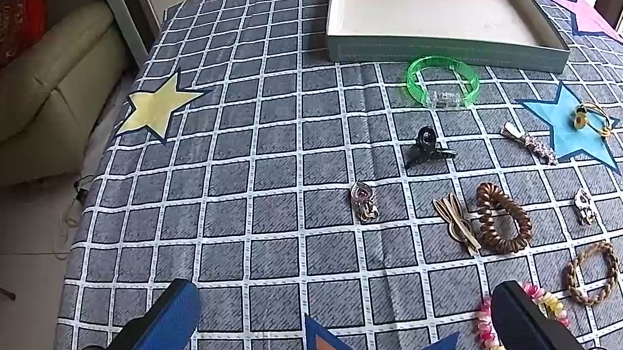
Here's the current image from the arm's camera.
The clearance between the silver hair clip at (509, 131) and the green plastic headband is 4.0 centimetres.
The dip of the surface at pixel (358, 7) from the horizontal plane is 1°.
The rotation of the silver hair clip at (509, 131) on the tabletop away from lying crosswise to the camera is 42°.
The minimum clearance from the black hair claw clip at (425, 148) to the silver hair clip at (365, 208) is 3.8 centimetres.
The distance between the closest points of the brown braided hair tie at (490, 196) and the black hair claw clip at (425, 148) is 3.9 centimetres.
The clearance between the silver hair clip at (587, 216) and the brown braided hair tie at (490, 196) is 6.1 centimetres.
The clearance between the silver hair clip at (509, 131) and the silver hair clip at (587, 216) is 3.6 centimetres.
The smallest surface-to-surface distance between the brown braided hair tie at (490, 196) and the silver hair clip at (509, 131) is 6.3 centimetres.
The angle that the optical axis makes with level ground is 54°.
